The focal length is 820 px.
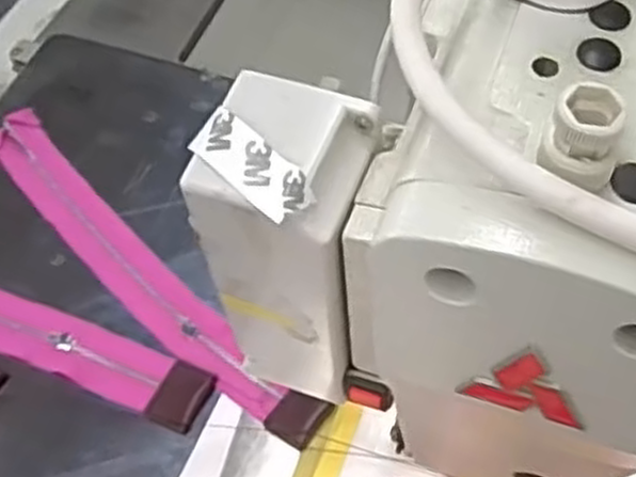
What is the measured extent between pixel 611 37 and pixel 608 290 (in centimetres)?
8.1

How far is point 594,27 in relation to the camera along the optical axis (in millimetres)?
231

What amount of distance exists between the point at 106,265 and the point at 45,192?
6.9cm

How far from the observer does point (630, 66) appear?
22.3cm

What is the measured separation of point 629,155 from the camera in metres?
0.206

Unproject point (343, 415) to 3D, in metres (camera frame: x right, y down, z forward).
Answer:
(0.014, 0.094, 0.440)

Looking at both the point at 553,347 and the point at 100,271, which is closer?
the point at 553,347

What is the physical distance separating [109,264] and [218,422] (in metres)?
0.124

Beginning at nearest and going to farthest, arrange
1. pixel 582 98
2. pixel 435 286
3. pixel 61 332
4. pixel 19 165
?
pixel 582 98
pixel 435 286
pixel 61 332
pixel 19 165

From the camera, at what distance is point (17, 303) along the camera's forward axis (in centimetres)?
48.9

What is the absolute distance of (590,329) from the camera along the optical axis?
0.668 ft

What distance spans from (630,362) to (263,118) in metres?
0.120

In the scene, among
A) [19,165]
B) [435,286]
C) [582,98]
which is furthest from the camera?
[19,165]

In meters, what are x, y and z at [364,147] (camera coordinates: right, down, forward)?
(0.014, -0.026, 0.239)

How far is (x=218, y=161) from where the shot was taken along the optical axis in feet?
0.744

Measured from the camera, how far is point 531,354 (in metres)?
0.220

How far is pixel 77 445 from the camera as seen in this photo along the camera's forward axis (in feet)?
1.491

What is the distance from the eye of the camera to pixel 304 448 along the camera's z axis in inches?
17.12

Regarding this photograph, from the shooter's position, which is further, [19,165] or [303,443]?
[19,165]

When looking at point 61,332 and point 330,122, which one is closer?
point 330,122

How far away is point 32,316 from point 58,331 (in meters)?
0.017

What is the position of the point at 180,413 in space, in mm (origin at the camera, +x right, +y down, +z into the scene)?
(-72, 94, 453)

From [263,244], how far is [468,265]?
62 millimetres
